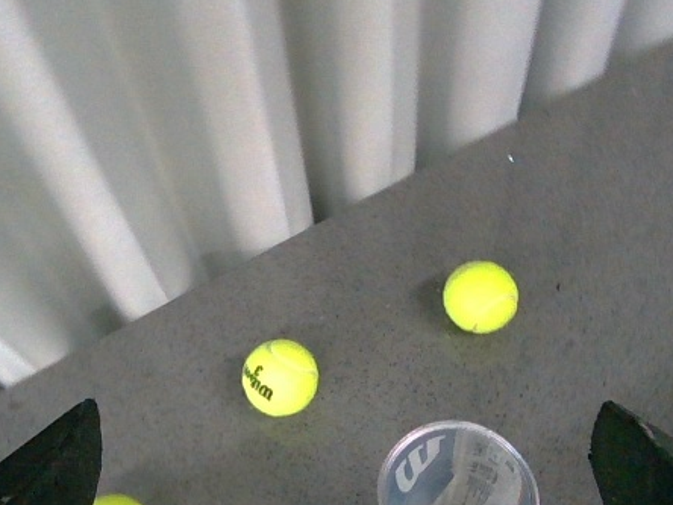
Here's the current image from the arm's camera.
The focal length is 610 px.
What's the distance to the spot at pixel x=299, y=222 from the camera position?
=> 70.0 cm
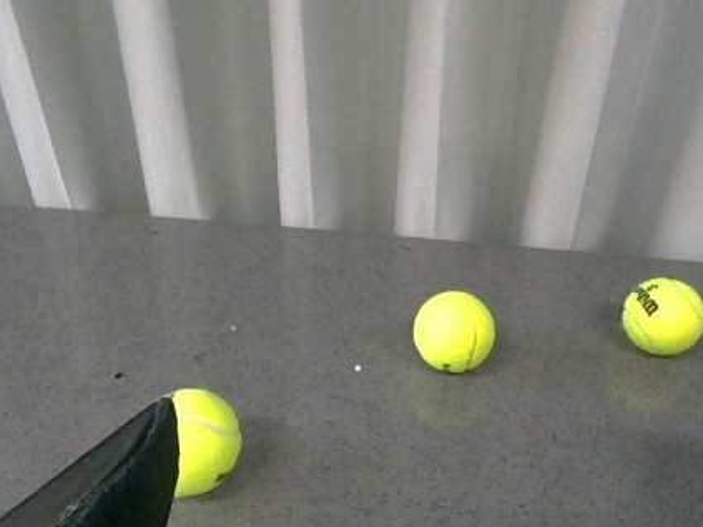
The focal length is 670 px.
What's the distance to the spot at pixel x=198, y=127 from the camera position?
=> 75.4 cm
